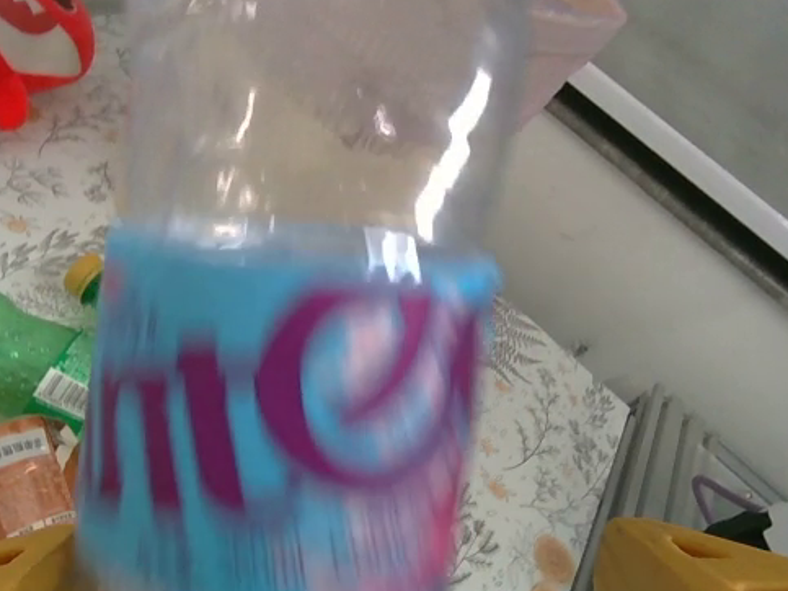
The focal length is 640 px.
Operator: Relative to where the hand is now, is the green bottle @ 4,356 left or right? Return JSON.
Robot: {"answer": "left"}
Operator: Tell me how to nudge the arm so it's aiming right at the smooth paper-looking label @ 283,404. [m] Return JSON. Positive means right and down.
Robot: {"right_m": -0.007, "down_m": -0.034}
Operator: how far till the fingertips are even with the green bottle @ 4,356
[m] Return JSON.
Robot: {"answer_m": 0.222}
